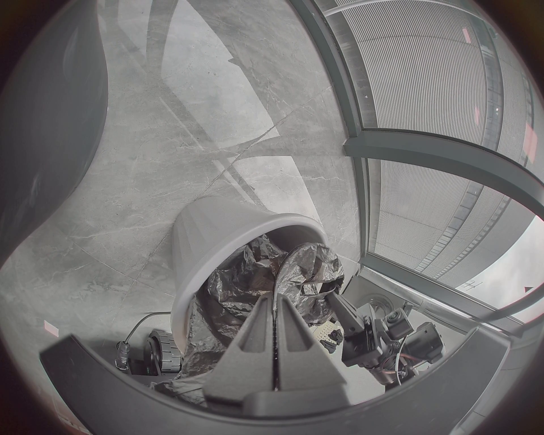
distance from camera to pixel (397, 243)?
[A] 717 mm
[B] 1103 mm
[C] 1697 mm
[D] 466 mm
[B] 1103 mm

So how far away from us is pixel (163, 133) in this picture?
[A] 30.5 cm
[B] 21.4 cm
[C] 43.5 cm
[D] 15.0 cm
[B] 21.4 cm

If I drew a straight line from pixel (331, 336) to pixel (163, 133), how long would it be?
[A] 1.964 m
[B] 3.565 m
[A] 1.964 m

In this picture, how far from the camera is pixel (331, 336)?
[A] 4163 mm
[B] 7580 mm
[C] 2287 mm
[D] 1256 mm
[D] 1256 mm

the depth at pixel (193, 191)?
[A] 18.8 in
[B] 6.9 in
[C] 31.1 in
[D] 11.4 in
[D] 11.4 in

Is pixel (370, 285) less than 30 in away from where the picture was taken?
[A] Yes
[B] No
[B] No

